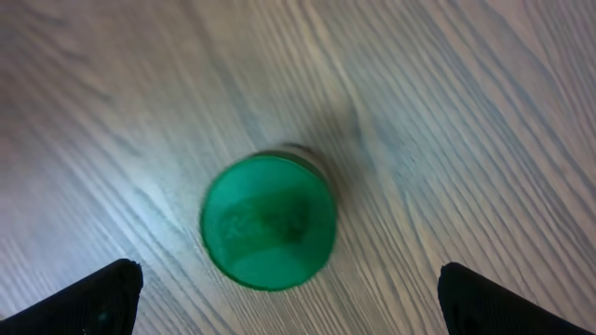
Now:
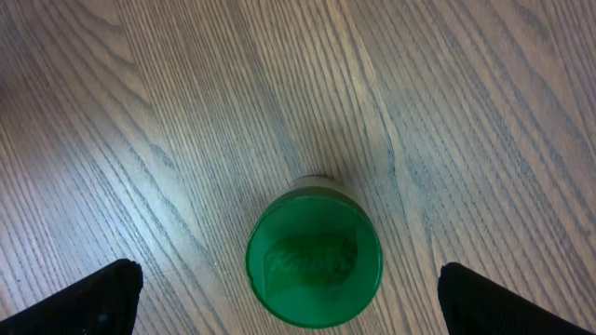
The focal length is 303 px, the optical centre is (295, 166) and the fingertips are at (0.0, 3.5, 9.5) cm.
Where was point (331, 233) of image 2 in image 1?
[281, 193]
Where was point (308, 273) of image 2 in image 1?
[264, 235]
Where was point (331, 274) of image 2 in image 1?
[286, 233]
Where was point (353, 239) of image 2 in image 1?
[303, 196]
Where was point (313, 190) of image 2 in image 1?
[263, 153]
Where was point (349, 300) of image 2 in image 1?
[309, 257]
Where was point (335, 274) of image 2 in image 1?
[291, 233]
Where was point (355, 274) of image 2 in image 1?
[311, 230]
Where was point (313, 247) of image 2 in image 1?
[264, 209]
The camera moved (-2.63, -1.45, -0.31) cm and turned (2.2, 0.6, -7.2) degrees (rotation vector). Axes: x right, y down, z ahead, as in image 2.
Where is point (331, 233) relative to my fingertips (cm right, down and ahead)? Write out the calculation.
In image 1: (281, 193)
Lens distortion: small
Corrected for the turn = (281, 193) rotated by (-2.2, -0.6, 7.2) degrees = (274, 203)
Shift in x = 274 - 331 = -57 px
Pixels from centre = 274 - 295 = -21 px
Depth = (focal length * move right - pixels from centre * move ahead) / shift = (303 * (-2.63) - (-21) * (-0.31)) / (-57) = (-796.89 - 6.51) / (-57) = -803.4 / (-57) = 14.1 cm
Right of the camera = (x - centre x) * depth / focal length = (331 - 295) * 14.1 / 303 = 1.7 cm
Down from the camera = (y - centre y) * depth / focal length = (233 - 166) * 14.1 / 303 = 3.1 cm
Offset = (right, down, depth) - fingertips = (1.7, 3.1, 14.1) - (0.0, 3.5, 9.5) = (1.7, -0.4, 4.6) cm
Would closing now pinch that exact spot? no
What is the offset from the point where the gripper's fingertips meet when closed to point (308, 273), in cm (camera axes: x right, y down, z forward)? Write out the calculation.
In image 1: (264, 235)
Lens distortion: small
Corrected for the turn = (264, 235) rotated by (-2.2, -0.6, 7.2) degrees = (251, 243)
Shift in x = 251 - 308 = -57 px
Pixels from centre = 251 - 295 = -44 px
Depth = (focal length * move right - pixels from centre * move ahead) / shift = (303 * (-2.63) - (-44) * (-0.31)) / (-57) = (-796.89 - 13.64) / (-57) = -810.53 / (-57) = 14.2 cm
Right of the camera = (x - centre x) * depth / focal length = (308 - 295) * 14.2 / 303 = 0.6 cm
Down from the camera = (y - centre y) * depth / focal length = (273 - 166) * 14.2 / 303 = 5.0 cm
Offset = (right, down, depth) - fingertips = (0.6, 5.0, 14.2) - (0.0, 3.5, 9.5) = (0.6, 1.5, 4.7) cm
Would closing now pinch that exact spot? no
